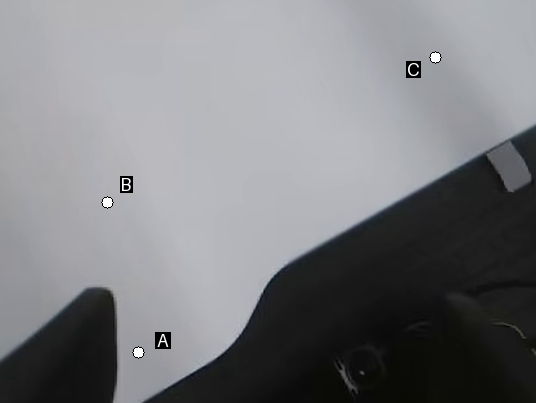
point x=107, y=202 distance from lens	368mm
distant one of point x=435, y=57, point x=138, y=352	point x=435, y=57
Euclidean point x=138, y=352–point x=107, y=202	85mm
